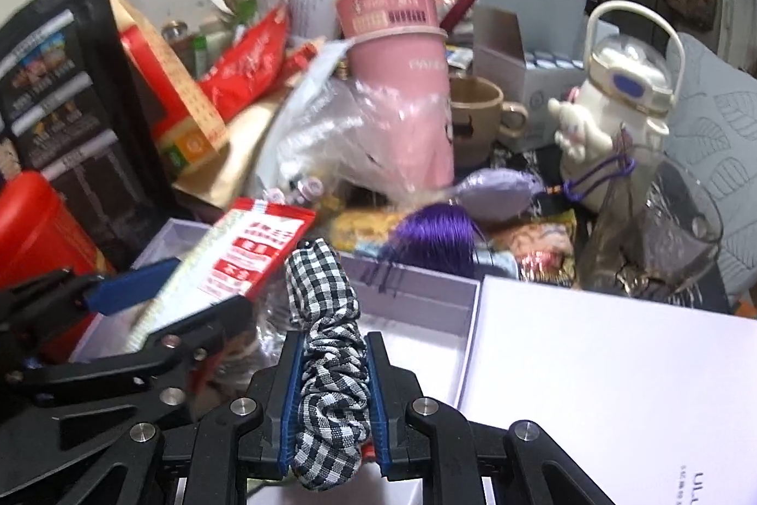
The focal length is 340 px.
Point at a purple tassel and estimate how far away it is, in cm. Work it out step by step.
Pixel: (434, 235)
Edge pixels: (395, 227), (475, 243)
Span in the image = √((475 − 395)² + (243 − 227)²) = 82 px
True span ≈ 4.4 cm
Distance from the camera = focal length × true span / span in the image = 340 × 4.4 / 82 = 18.2 cm
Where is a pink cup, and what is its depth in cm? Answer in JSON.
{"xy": [396, 88], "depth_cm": 20.7}
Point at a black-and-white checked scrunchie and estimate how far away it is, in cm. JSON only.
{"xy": [328, 361], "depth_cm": 10.9}
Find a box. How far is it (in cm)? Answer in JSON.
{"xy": [428, 312], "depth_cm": 18.7}
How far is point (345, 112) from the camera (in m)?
0.170
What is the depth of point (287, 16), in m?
0.255
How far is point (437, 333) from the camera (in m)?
0.199
